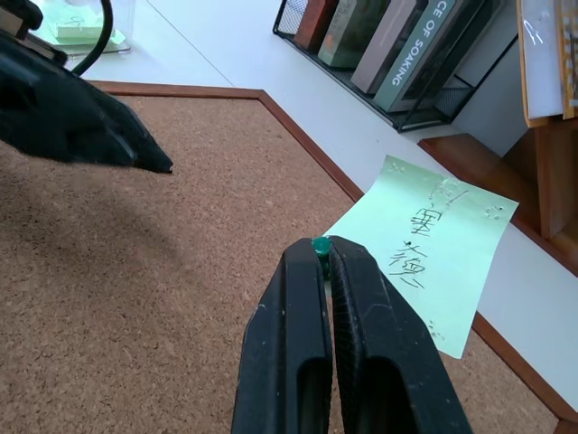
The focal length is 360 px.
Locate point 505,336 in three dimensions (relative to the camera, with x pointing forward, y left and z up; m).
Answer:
(0.257, -0.163, -0.087)

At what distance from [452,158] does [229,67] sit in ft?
0.974

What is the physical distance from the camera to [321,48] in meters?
0.527

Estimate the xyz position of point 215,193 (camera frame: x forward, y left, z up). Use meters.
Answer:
(0.246, 0.047, 0.017)

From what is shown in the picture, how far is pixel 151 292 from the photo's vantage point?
0.176 m

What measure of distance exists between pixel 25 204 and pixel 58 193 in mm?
17

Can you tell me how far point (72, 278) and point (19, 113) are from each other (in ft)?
0.248

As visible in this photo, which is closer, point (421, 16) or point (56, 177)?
point (56, 177)

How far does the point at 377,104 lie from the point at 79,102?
423 mm

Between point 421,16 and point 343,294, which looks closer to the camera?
point 343,294

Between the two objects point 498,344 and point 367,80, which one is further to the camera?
point 367,80

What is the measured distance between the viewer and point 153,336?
161 mm

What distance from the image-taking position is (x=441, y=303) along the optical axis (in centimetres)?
11.6

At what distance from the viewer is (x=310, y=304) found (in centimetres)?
6.7

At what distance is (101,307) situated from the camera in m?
0.161

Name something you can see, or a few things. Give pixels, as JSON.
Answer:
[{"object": "green-headed pushpin", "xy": [318, 245]}]

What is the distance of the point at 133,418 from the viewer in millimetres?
136

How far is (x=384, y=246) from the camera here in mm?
127
